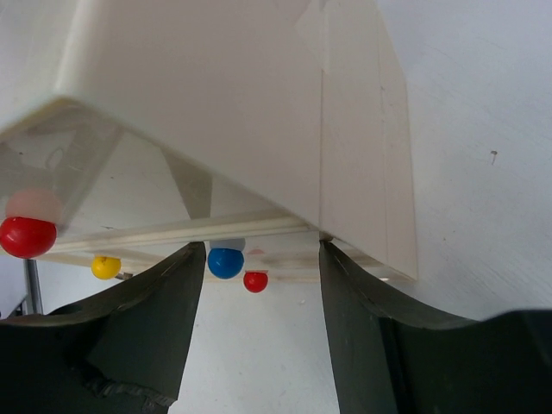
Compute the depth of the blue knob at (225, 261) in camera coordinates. 0.170 meters.
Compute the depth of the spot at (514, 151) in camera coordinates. 0.225 meters.
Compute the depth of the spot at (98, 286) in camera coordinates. 0.438 meters.
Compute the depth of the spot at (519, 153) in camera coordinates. 0.223 meters.
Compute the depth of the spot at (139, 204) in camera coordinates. 0.106 meters.
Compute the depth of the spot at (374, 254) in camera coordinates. 0.163 meters.
